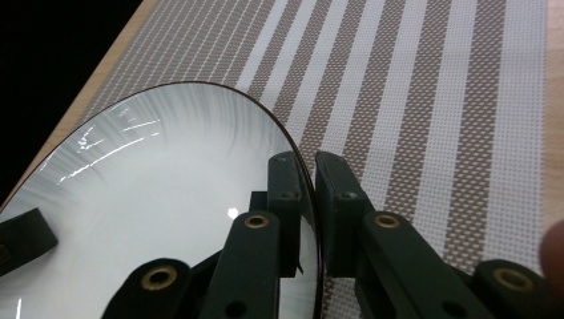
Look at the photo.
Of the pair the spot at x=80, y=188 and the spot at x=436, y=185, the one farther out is the spot at x=80, y=188.
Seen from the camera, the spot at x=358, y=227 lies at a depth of 7.1 centimetres.
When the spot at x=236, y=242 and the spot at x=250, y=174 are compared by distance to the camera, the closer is the spot at x=236, y=242.
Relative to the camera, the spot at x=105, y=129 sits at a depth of 16.8 centimetres.
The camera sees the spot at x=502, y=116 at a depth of 11.2 centimetres.
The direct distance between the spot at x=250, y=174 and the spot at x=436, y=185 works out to 7.4 centimetres.
